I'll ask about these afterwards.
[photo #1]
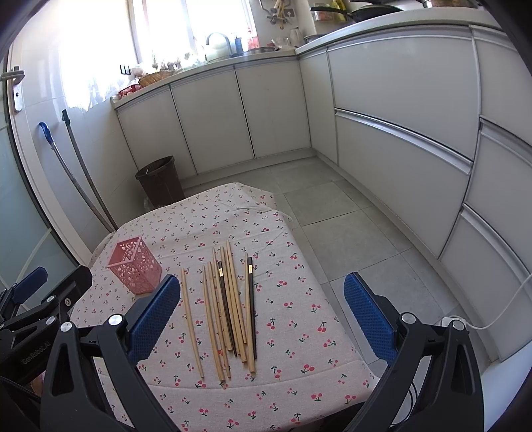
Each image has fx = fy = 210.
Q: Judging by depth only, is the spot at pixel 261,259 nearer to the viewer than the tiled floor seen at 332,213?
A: Yes
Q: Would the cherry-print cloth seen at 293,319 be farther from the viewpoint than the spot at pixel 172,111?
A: No
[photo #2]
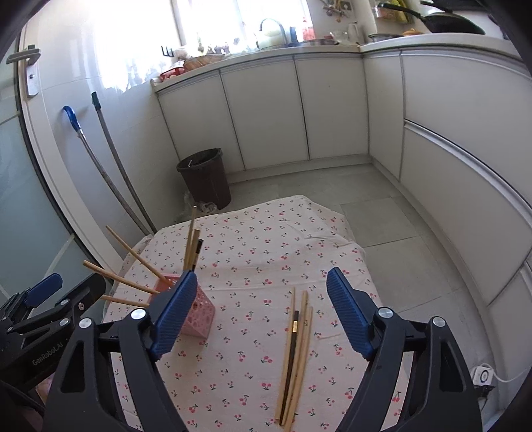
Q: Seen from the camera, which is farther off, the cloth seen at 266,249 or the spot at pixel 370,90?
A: The spot at pixel 370,90
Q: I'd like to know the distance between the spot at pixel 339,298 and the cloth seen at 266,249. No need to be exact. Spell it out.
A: Fourteen inches
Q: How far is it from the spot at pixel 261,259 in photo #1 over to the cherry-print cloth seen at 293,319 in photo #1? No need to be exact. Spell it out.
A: Six inches
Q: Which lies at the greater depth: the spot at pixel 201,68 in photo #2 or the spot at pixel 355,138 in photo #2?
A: The spot at pixel 355,138 in photo #2
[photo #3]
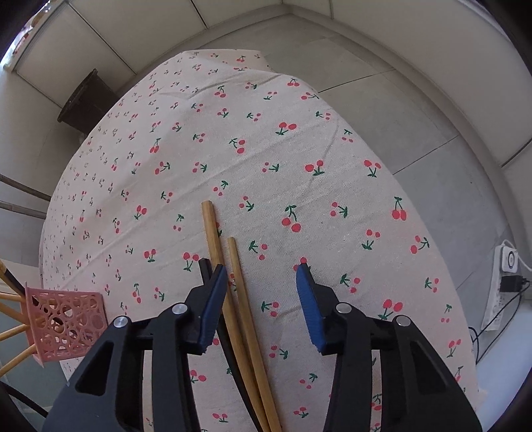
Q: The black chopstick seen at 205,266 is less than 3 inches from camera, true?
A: No
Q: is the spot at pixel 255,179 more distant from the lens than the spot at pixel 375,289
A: Yes
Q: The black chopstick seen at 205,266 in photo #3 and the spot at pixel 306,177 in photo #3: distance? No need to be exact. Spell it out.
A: Four inches
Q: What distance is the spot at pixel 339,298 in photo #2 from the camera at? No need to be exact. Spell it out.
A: Four inches
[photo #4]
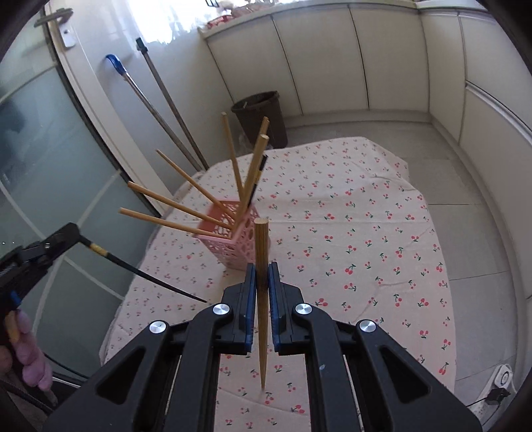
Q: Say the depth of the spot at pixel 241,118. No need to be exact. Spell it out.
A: Thirty-seven inches
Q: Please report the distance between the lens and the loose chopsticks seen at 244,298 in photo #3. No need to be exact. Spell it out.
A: Five inches
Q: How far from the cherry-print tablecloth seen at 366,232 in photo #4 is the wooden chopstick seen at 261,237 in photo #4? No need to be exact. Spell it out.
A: Eleven inches
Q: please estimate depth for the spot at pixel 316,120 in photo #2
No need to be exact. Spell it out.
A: Forty-two inches
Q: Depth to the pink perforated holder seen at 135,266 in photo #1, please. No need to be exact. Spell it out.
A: Thirteen inches
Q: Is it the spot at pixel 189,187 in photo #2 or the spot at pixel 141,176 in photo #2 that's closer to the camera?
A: The spot at pixel 141,176 in photo #2
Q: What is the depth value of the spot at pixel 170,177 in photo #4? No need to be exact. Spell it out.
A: Twenty-eight inches
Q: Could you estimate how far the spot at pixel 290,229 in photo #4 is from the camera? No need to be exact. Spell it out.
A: Fifteen inches
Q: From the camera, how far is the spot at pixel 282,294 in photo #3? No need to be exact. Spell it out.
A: Five inches
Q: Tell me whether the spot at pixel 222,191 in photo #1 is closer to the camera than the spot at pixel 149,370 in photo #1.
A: No
